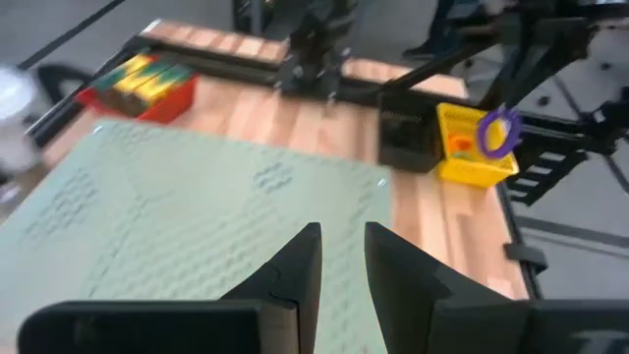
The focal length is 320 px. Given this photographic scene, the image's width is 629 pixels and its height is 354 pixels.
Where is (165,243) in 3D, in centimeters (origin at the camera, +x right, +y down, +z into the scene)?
(-12.4, 5.2, 26.0)

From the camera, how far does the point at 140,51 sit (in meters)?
0.642

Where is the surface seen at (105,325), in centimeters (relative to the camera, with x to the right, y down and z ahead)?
(-2.4, 1.6, 3.5)

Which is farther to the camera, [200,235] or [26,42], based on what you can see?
[26,42]

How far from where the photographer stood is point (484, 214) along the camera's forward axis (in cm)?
50.7

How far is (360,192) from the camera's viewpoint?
32.2cm

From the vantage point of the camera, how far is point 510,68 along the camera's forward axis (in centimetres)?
30.3

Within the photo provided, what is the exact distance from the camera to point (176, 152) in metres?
0.324

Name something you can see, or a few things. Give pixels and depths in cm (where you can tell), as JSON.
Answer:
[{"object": "black bin", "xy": [403, 138], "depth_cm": 58.2}, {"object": "yellow bin", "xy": [462, 157]}]

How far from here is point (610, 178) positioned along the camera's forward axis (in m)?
1.992

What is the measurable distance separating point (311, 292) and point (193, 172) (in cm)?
26.8

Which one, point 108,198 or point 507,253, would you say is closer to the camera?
point 108,198

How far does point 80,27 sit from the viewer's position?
88.95 inches

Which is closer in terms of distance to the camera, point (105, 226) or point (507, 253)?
point (105, 226)

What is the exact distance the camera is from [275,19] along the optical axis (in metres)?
2.439

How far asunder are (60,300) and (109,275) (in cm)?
3.2

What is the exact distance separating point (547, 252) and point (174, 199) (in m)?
1.798

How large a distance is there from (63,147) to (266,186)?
1.251ft
